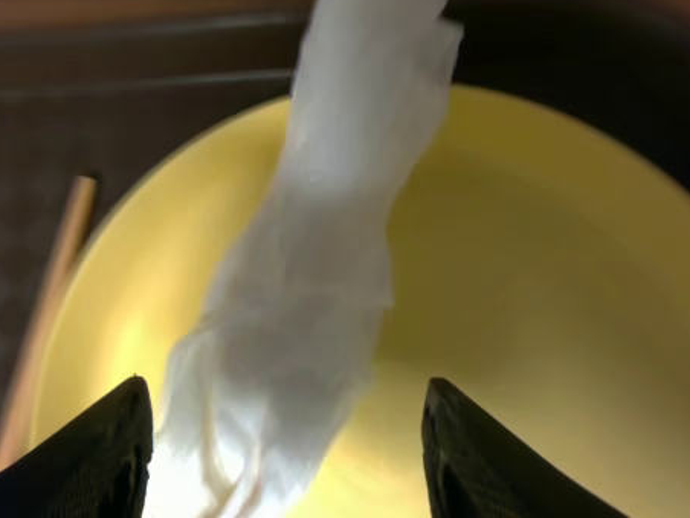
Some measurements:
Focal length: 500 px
How far laterally do the gripper fingers have to travel to be aligned with the plate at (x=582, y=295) (cm)?
right 7.8

How much more forward travel do the fingers need to be level with the plate (cm)? Just the number.
4.0

wrist cam: the plate above or below the jaws' center line, how far
Report lengths in cm.
up 0.5

